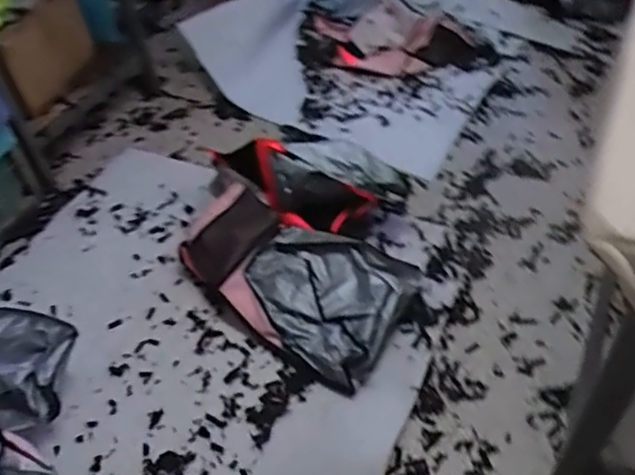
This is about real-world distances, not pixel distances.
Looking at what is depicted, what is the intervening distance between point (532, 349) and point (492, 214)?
15.66 inches

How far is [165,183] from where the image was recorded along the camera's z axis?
5.596 ft

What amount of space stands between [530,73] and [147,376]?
146.8 cm

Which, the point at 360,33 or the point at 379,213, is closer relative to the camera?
the point at 379,213

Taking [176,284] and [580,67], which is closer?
[176,284]

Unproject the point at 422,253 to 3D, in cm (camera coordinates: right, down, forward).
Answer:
(25.1, 3.8, 150.6)

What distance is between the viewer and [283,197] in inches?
60.57

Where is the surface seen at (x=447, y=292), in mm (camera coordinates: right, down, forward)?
(294, 123, 1420)

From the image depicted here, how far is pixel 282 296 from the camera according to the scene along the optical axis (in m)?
1.388

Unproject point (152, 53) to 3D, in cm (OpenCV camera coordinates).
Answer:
(-51.5, -57.7, 197.8)

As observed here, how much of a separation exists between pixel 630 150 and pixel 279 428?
848mm

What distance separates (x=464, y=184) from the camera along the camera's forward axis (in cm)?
165.9

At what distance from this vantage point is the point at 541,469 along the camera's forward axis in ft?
3.760

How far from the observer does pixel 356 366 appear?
4.199ft

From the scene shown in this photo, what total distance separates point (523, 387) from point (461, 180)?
0.613m

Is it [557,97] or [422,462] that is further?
[557,97]

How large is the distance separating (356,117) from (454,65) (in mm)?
374

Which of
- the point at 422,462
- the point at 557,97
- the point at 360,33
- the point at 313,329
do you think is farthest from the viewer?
the point at 360,33

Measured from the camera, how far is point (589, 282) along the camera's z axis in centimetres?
142.3

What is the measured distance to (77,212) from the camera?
1634mm

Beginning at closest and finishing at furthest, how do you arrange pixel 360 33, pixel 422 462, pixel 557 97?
pixel 422 462
pixel 557 97
pixel 360 33

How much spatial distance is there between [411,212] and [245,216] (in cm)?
43.8

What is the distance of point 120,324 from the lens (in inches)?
55.48
